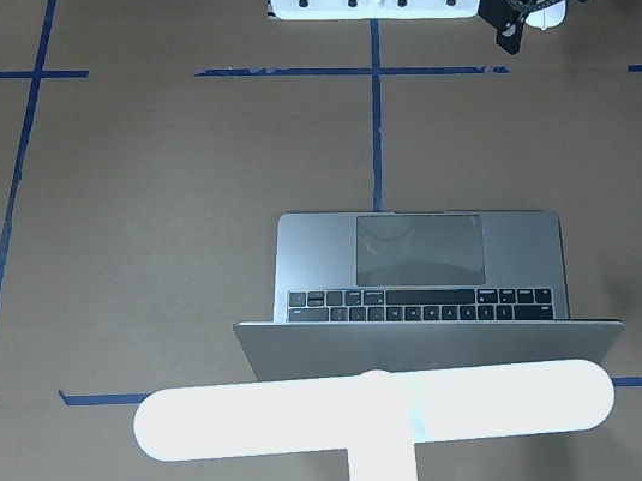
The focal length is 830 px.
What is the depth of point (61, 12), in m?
1.01
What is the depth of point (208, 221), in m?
0.91
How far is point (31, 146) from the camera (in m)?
0.93
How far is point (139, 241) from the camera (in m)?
0.89
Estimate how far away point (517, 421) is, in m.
0.48
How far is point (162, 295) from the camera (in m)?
0.87
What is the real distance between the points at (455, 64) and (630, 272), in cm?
33.5
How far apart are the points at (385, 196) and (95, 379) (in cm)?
35.8
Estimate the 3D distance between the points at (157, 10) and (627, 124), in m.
0.59
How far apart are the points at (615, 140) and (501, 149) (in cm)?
13.5
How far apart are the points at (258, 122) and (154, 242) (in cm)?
18.9
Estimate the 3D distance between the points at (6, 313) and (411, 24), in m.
0.57
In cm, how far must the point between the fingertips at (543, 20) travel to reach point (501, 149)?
25.8
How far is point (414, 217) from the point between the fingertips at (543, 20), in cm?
27.4
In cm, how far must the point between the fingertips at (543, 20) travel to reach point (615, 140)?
28.7
